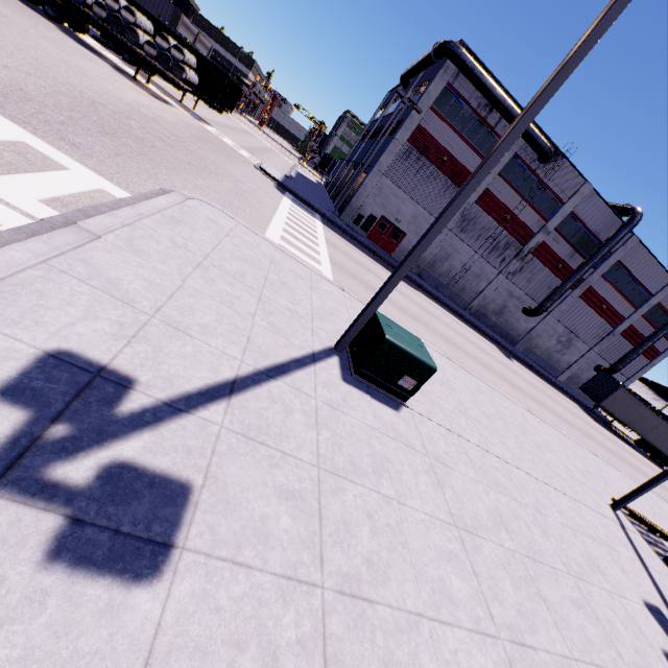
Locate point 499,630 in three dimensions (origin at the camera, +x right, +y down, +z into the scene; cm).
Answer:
(186, 333, 375)

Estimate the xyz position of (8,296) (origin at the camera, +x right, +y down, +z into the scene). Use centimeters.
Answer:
(-312, -36, 320)

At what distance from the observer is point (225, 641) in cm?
221

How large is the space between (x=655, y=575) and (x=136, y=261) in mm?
13364

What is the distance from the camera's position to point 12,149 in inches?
228

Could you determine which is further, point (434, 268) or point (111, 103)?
point (434, 268)

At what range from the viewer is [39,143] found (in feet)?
21.6

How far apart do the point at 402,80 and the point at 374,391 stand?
38.2m

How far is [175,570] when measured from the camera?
92.0 inches

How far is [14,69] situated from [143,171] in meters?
4.41

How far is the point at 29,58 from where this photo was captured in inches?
415

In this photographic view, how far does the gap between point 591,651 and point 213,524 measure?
5.44 meters

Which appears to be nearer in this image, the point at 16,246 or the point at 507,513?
the point at 16,246

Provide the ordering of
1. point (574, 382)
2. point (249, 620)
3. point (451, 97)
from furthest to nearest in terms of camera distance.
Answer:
point (574, 382), point (451, 97), point (249, 620)

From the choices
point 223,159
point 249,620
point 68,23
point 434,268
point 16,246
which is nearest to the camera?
point 249,620

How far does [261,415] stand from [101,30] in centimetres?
2718

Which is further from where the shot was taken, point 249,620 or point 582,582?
point 582,582

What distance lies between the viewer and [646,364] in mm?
39844

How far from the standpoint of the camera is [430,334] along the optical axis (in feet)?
51.0

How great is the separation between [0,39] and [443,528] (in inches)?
691

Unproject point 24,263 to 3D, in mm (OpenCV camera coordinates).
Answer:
(-3341, -761, 3605)

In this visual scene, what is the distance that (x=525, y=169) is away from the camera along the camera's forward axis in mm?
28656

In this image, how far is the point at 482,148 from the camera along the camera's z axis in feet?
90.8
